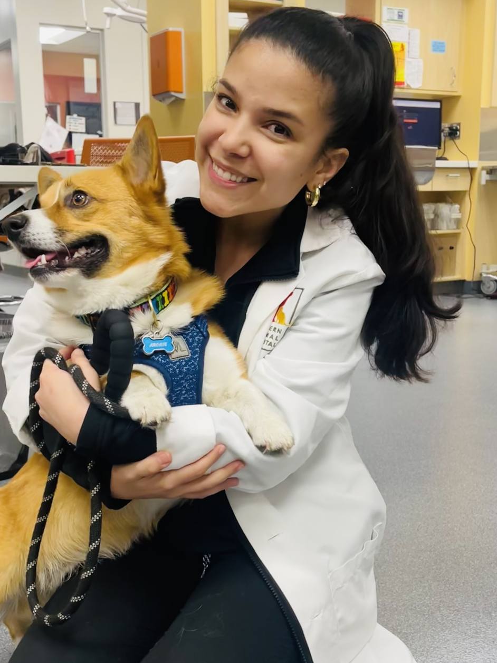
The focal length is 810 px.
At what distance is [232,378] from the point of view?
116 centimetres

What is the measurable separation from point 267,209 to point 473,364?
9.86 feet

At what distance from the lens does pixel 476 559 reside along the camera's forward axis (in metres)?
1.82

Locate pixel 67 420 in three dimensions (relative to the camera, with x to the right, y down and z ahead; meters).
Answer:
(-0.24, 0.12, 1.07)

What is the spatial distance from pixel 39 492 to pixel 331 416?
1.49ft

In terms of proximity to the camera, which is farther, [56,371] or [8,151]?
[8,151]

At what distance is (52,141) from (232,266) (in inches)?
78.9

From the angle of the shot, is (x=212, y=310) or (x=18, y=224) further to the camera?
(x=212, y=310)

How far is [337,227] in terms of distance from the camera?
48.8 inches

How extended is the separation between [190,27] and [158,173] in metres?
4.76

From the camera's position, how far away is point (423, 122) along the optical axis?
6.61 meters

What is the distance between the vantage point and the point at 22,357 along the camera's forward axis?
4.25 ft

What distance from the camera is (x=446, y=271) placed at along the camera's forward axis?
6924 millimetres

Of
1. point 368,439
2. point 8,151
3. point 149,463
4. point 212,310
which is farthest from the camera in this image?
point 8,151

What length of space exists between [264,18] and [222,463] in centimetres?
63

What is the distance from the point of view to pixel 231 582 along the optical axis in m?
1.14

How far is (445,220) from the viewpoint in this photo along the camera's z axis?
6.75 meters

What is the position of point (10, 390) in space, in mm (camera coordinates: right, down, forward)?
(-377, 94, 1274)

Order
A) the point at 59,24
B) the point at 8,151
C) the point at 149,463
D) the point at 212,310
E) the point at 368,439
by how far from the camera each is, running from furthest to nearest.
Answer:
the point at 59,24, the point at 8,151, the point at 368,439, the point at 212,310, the point at 149,463

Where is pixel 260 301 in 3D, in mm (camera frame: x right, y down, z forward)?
(18, -43, 1221)

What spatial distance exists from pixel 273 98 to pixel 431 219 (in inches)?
234

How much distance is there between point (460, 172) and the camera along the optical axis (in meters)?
6.87

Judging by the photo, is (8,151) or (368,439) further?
(8,151)
